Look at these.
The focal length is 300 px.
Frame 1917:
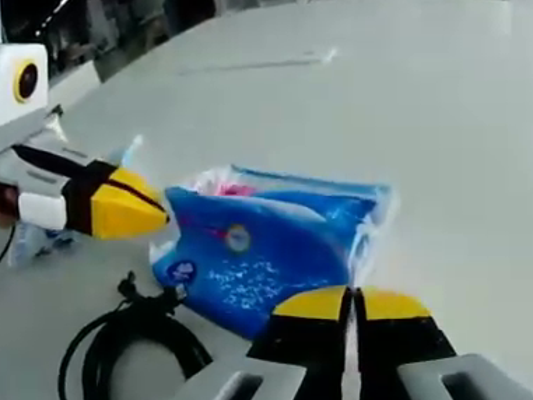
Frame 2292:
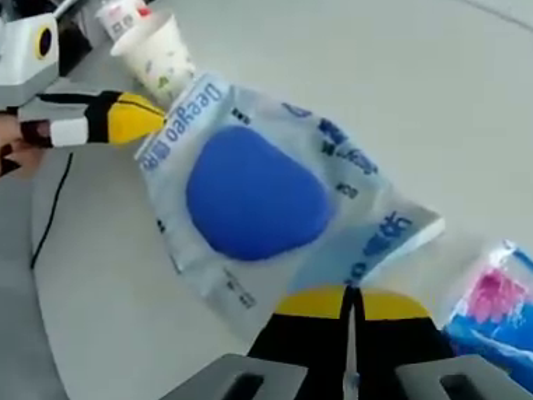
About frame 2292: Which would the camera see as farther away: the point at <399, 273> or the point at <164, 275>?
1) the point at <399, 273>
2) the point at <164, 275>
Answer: 2
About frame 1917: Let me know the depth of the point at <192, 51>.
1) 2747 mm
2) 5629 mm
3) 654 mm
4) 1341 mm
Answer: 3
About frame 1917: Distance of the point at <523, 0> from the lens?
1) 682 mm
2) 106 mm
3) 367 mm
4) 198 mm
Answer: 1
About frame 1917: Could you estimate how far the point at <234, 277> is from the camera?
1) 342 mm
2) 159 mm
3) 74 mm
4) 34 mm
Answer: 2
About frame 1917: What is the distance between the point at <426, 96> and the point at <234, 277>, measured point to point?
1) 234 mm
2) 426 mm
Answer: 1
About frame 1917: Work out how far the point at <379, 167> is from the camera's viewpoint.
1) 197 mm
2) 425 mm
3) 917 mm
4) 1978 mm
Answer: 1
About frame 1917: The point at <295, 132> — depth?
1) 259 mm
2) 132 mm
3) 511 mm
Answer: 1
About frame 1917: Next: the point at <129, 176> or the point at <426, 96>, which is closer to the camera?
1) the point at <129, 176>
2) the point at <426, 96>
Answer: 1
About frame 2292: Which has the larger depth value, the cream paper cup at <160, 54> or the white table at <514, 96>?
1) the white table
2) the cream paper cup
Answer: 2
